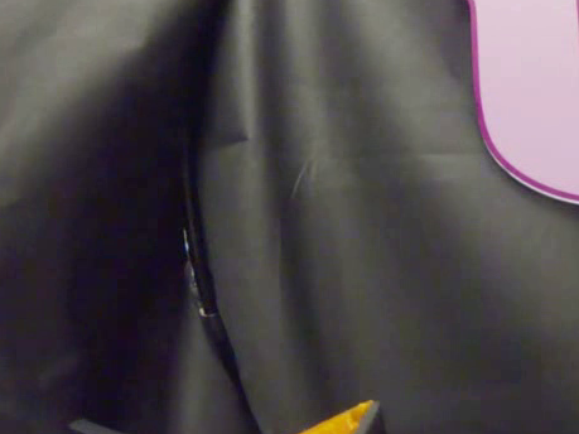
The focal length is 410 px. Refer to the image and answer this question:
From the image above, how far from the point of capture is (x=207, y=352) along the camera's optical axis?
392 mm

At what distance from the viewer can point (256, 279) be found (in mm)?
374

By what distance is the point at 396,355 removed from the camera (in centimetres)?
37.2

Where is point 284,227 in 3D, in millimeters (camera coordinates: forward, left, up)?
(377, 5, -11)

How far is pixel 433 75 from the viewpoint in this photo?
1.107 ft

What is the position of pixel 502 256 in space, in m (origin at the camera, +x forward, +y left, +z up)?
(0.317, -0.180, -0.039)

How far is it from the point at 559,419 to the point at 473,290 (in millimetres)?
185

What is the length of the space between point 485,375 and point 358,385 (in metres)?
0.13

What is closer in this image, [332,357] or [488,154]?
[488,154]

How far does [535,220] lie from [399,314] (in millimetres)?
161

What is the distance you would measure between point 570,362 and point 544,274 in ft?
0.34

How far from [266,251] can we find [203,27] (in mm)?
251

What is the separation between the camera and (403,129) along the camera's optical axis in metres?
0.35

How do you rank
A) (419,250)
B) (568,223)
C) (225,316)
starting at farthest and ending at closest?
(225,316) → (419,250) → (568,223)

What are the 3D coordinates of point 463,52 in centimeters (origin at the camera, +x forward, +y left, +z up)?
(32.2, -13.9, 17.3)

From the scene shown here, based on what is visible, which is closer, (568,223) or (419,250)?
(568,223)

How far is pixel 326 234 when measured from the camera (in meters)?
0.39

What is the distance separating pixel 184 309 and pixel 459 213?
0.28 metres

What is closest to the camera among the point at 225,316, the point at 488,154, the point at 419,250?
the point at 488,154

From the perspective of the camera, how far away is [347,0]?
374 mm

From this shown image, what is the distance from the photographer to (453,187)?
1.100ft

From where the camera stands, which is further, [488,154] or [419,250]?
[419,250]

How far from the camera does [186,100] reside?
375 millimetres
